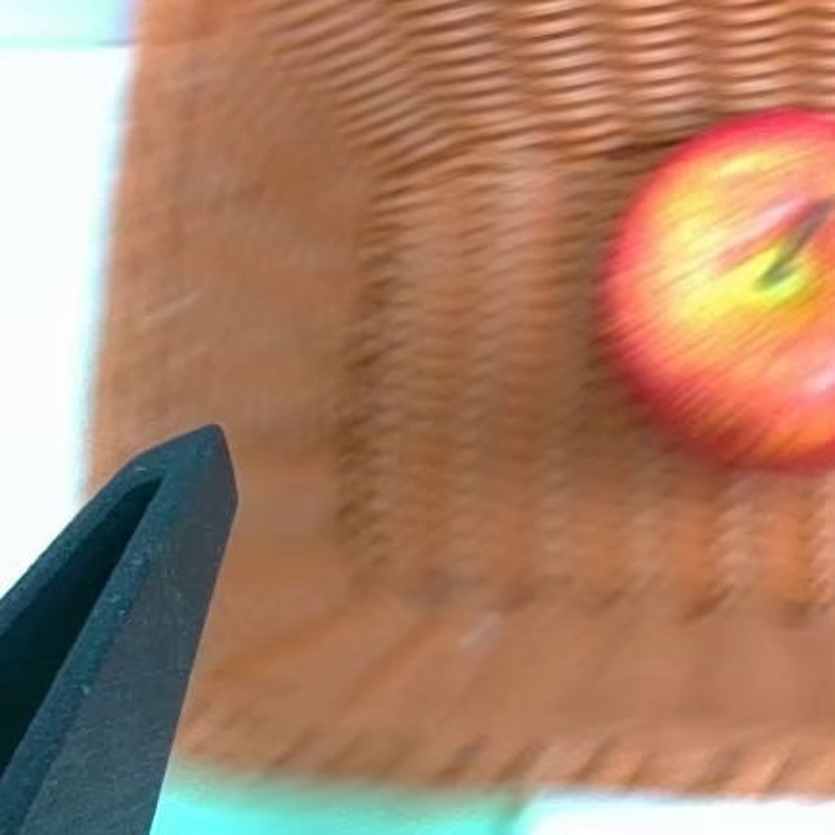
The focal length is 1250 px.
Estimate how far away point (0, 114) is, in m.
0.367
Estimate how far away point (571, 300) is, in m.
0.330
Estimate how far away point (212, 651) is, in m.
0.260
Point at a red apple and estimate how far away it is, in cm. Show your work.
Location: (780, 269)
Edges: (767, 468), (783, 111)
Apparent size = √((783 - 767)² + (468 - 111)²) = 357 px
True size ≈ 7.5 cm
Distance from the camera = focal length × true size / apparent size = 1250 × 7.5 / 357 = 26.3 cm
